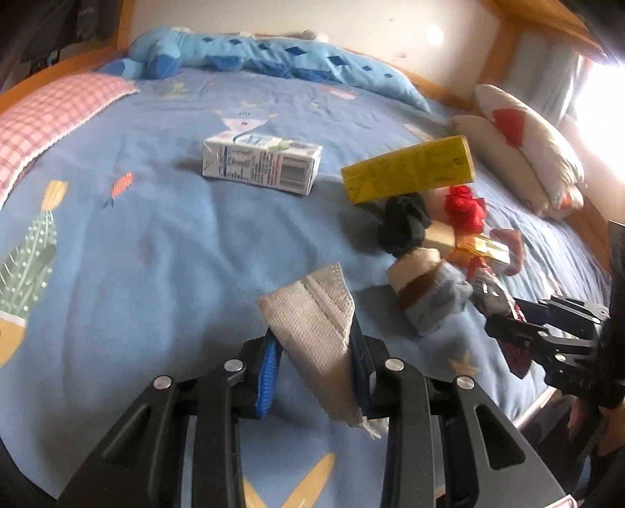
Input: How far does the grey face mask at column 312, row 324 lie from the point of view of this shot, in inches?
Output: 3.9 in
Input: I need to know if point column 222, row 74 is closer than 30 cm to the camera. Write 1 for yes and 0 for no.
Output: 0
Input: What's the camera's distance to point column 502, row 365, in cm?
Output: 16.1 cm
